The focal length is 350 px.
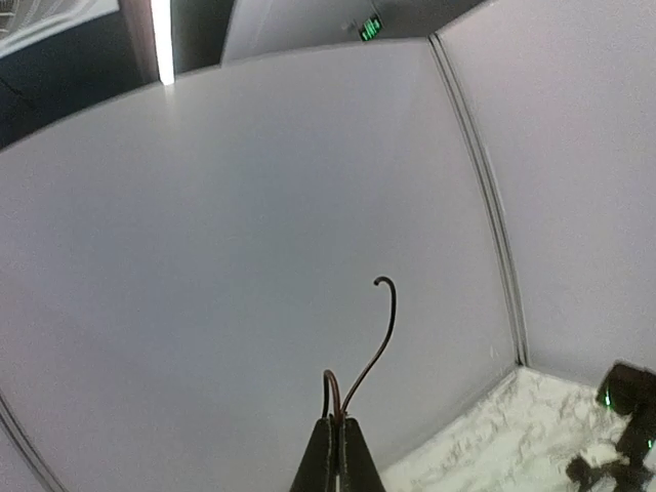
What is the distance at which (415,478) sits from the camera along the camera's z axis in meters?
0.65

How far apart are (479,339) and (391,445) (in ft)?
1.16

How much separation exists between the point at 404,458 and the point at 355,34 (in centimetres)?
310.0

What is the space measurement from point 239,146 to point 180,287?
0.27 meters

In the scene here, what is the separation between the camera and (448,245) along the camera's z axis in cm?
78.7

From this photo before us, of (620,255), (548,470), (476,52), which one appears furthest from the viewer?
(476,52)

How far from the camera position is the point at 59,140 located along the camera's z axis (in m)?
0.46

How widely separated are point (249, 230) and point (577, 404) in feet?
2.73

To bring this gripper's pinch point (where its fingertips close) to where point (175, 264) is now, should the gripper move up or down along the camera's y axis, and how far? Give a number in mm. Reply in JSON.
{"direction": "up", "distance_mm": 32}

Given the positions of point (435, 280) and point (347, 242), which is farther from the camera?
point (435, 280)

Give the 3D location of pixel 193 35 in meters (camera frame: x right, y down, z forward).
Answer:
(-1.165, -1.794, 2.308)

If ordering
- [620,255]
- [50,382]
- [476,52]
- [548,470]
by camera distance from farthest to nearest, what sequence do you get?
[476,52], [620,255], [548,470], [50,382]

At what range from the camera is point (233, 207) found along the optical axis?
59.5cm

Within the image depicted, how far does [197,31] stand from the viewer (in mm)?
2277

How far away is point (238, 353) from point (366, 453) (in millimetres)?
577

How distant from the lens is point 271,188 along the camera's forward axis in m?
0.62

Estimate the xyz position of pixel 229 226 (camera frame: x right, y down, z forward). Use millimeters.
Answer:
(-186, -47, 593)

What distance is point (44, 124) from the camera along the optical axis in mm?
2450

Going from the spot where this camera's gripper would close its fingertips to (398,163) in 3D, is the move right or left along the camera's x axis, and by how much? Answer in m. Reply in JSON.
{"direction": "right", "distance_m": 0.138}

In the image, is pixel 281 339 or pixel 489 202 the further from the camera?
pixel 489 202

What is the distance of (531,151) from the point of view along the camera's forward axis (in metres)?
0.68

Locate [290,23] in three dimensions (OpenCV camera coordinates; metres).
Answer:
(-0.332, -1.745, 2.223)

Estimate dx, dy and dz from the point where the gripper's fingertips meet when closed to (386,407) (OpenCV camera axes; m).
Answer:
(0.119, 0.298, 0.635)

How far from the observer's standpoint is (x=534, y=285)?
810 mm

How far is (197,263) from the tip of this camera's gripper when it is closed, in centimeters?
53.6

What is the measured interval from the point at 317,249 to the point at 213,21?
2.60 meters
